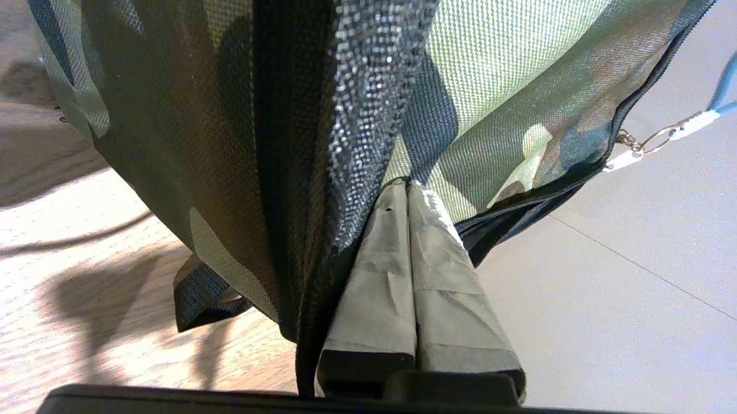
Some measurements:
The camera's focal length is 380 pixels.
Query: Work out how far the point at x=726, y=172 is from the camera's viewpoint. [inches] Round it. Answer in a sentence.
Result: The point at x=726, y=172 sits about 22 in away.
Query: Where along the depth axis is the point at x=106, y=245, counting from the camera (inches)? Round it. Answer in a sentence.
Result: It's roughly 9 in from the lens.
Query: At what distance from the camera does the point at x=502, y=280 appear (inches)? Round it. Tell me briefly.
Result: Depth: 31 in.
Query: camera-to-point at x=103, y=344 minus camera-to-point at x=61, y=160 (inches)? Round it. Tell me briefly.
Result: About 3 in further away.
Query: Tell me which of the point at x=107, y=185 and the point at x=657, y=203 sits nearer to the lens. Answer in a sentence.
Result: The point at x=107, y=185 is nearer the lens.
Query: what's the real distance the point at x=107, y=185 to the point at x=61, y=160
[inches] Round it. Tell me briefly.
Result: 1 in or so.
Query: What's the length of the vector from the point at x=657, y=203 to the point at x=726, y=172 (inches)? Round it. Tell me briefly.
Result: Close to 4 in.
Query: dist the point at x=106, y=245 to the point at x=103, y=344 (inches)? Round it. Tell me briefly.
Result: About 3 in, straight-line.
